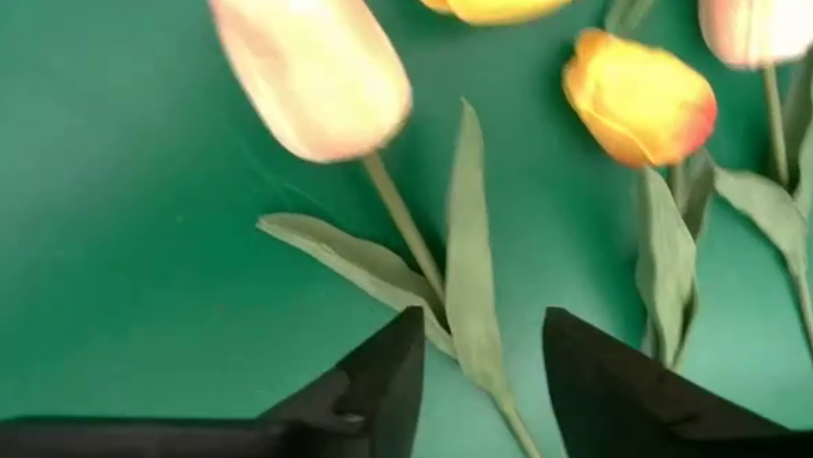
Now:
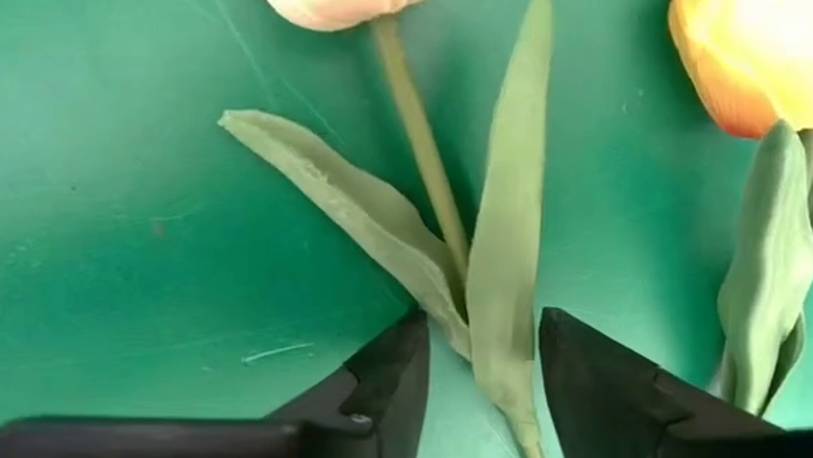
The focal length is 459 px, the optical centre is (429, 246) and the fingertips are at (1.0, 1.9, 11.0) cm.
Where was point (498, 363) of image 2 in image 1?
[478, 359]
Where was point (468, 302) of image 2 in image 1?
[449, 320]
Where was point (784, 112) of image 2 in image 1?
[649, 153]
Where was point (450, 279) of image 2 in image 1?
[434, 305]
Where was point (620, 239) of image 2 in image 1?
[556, 237]
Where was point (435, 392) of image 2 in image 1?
[431, 380]
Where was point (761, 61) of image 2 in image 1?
[628, 121]
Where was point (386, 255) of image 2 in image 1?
[385, 296]
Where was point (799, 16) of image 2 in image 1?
[647, 89]
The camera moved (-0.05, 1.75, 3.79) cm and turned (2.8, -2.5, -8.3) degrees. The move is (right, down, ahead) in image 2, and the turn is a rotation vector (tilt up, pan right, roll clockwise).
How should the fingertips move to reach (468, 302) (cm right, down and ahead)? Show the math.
In image 1: (449, 320)
Lens distortion: small
Without the rotation = (449, 320) rotated by (-2.8, 2.5, 8.3) degrees = (457, 347)
Parallax in y = 347 - 302 = 45 px
Pixels from centre = 347 - 246 = 101 px
Depth = (focal length * move down - pixels from centre * move ahead) / parallax = (459 * 1.75 - 101 * 3.79) / 45 = (803.25 - 382.79) / 45 = 420.46 / 45 = 9.3 cm
Right of the camera = (x - centre x) * depth / focal length = (468 - 429) * 9.3 / 459 = 0.8 cm
Down from the camera = (y - centre y) * depth / focal length = (302 - 246) * 9.3 / 459 = 1.1 cm
Offset = (right, down, depth) - fingertips = (0.8, 1.1, 9.3) - (1.0, 1.9, 11.0) = (-0.2, -0.8, -1.7) cm
Would closing now pinch that exact spot? maybe
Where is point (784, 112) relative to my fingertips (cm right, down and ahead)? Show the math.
In image 1: (649, 153)
Lens distortion: small
Without the rotation = (649, 153) rotated by (-2.8, 2.5, 8.3) degrees = (682, 209)
Parallax in x = 682 - 784 = -102 px
Pixels from centre = 682 - 429 = 253 px
Depth = (focal length * move right - pixels from centre * move ahead) / parallax = (459 * (-0.05) - 253 * 3.79) / (-102) = (-22.95 - 958.87) / (-102) = -981.82 / (-102) = 9.6 cm
Right of the camera: about 7.6 cm
Down from the camera: about -2.8 cm
Offset = (right, down, depth) - fingertips = (7.6, -2.8, 9.6) - (1.0, 1.9, 11.0) = (6.6, -4.7, -1.4) cm
Would closing now pinch that exact spot? no
